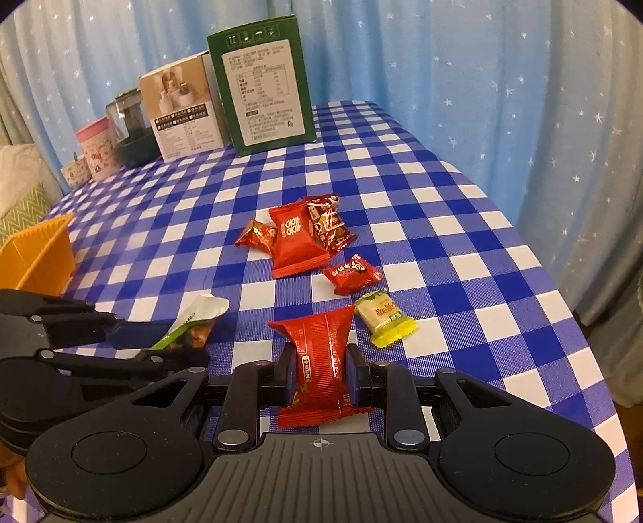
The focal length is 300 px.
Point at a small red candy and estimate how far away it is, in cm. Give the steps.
Position in the image: (352, 274)
Edges: (346, 262), (360, 290)
Size in the image = √((360 − 346)² + (290 − 262)²) = 31 px
Physical size ≈ 2.2 cm
Distance = focal length × physical size / size in the image = 300 × 2.2 / 31 = 21.3 cm
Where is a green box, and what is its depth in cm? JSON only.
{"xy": [263, 85], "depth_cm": 35.8}
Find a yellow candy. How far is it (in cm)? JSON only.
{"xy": [384, 318], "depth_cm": 18.8}
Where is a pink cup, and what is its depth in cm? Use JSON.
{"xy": [97, 149], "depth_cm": 49.5}
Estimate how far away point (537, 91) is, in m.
0.514
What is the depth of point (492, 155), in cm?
67.6
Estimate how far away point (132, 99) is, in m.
0.445
